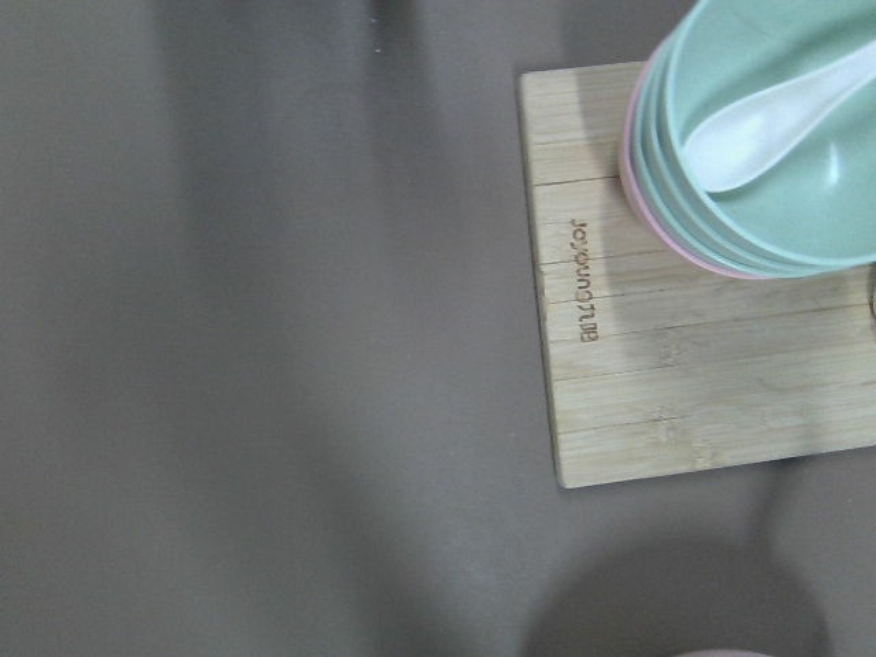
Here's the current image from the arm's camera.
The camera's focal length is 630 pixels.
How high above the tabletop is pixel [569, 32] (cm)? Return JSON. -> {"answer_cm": 0.0}
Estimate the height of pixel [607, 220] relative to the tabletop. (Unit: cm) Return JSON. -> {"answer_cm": 1.6}
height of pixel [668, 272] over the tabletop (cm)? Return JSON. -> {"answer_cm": 1.6}
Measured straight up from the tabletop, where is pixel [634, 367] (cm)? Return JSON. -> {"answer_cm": 1.6}
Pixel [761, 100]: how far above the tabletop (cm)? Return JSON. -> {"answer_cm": 8.7}
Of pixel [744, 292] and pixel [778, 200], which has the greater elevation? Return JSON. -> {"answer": "pixel [778, 200]"}
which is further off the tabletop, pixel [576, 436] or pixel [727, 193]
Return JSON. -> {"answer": "pixel [727, 193]"}
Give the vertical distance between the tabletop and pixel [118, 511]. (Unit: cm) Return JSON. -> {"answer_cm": 0.0}
